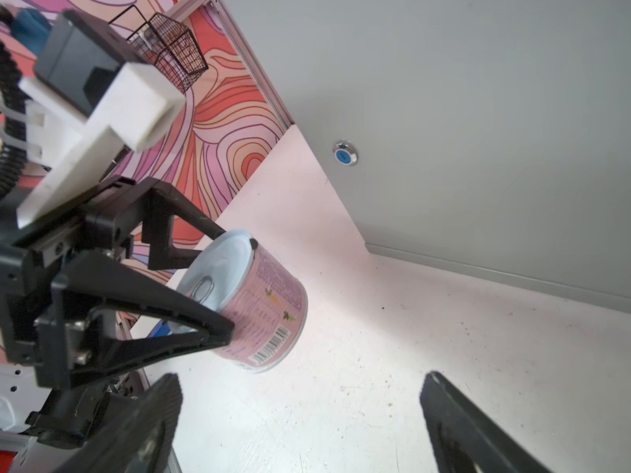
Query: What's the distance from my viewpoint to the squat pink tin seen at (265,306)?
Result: about 0.160m
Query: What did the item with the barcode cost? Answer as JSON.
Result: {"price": null, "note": "can't tell from the photo"}
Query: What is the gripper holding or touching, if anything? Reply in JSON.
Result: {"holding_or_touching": "a pink can with a pull ring and a barcode"}
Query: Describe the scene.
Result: A black robotic gripper holds a pink can above a white surface. A grey panel with a round blue-centred button or lock stands behind it. To the left is a wall with a swirling pink, orange and white pattern, with a black wire basket in front of it.
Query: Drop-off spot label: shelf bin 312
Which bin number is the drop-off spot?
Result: Bin 312
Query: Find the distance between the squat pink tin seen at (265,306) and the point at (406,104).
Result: about 0.160m
